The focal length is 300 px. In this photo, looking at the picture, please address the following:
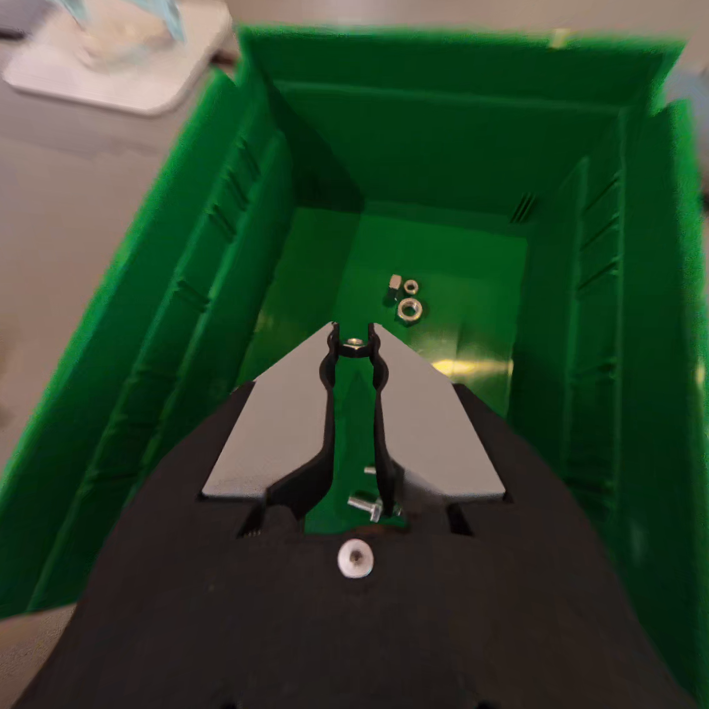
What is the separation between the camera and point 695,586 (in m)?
0.078

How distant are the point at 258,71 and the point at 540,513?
24.5 centimetres

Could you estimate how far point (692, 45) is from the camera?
258 mm

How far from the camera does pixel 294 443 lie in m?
0.075

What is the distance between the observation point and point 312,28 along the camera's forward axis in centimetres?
15.2

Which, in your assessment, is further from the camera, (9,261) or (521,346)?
(9,261)

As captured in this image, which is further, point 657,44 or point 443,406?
point 657,44

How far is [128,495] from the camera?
0.144 metres

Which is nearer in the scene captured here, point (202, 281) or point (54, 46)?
point (202, 281)

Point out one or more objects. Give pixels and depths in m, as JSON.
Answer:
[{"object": "bolt", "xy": [364, 505], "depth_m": 0.173}, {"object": "silver hex nut", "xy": [353, 347], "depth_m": 0.128}, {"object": "green bin", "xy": [245, 165], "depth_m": 0.179}]

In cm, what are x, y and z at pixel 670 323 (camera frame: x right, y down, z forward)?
(10.7, -1.0, 10.1)

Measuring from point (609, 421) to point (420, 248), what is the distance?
160mm

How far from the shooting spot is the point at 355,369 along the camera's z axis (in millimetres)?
203

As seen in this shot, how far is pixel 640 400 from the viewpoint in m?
0.105

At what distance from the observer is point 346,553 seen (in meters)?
0.051

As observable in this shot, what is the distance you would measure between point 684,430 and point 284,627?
4.70 inches

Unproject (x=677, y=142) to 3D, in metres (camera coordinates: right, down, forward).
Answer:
(0.124, -0.082, 0.115)

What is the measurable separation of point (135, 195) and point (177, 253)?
0.189m
